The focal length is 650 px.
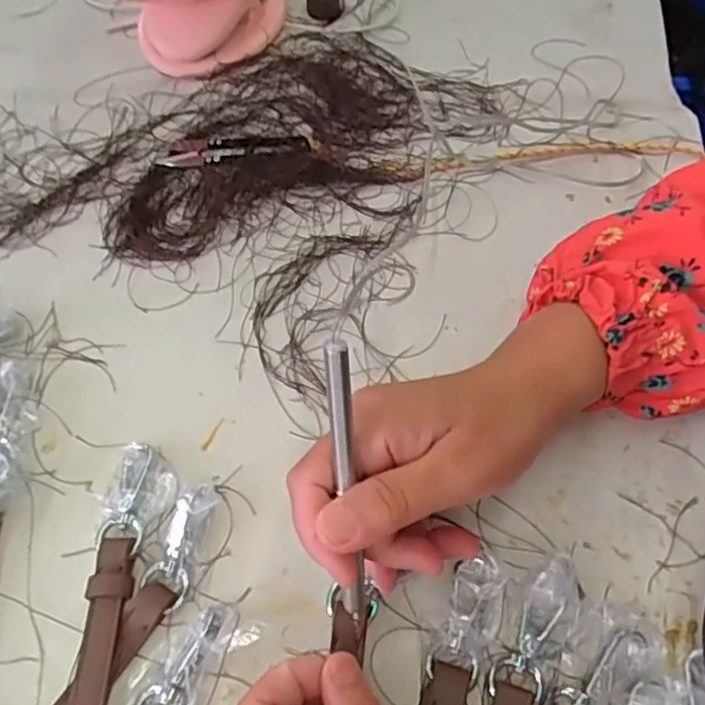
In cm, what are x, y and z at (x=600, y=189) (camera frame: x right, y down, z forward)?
(15.6, -10.2, 40.9)

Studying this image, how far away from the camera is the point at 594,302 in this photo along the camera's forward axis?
0.29 metres

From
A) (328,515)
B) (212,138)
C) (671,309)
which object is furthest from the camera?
(212,138)

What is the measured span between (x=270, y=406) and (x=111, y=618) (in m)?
0.12

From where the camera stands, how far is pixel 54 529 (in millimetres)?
320

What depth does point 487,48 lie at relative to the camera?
45.6 centimetres

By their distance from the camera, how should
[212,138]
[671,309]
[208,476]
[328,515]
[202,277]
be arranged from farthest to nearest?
[212,138] > [202,277] > [208,476] > [671,309] > [328,515]

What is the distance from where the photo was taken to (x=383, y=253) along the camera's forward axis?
0.39 metres

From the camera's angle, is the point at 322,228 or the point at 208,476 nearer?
the point at 208,476

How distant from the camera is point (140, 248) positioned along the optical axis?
0.39 meters

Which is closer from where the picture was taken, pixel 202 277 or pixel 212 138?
pixel 202 277

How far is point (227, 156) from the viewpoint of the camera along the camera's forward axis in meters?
0.42

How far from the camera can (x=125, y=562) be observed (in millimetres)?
302

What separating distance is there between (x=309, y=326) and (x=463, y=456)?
0.486 feet

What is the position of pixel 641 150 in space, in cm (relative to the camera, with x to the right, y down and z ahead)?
(19.0, -13.3, 42.6)

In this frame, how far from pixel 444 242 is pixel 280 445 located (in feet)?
0.53

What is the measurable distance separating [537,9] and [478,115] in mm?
110

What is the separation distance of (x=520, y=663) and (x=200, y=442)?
0.609ft

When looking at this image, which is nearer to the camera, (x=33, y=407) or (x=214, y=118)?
(x=33, y=407)

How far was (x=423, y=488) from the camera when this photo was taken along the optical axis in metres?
0.25

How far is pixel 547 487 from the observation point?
0.33 meters

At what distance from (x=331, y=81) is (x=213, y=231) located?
141 millimetres

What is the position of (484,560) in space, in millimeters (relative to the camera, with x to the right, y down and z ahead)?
(60, 95, 296)
